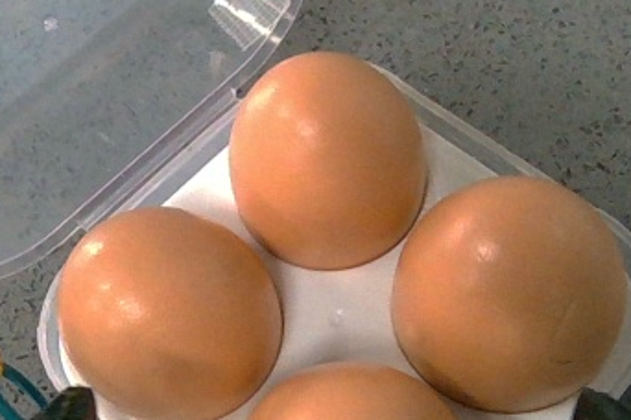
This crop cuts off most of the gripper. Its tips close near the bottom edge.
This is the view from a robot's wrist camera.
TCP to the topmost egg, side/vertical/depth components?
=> Approximately 0.5 centimeters to the right, 1.5 centimeters up and 5.9 centimeters forward.
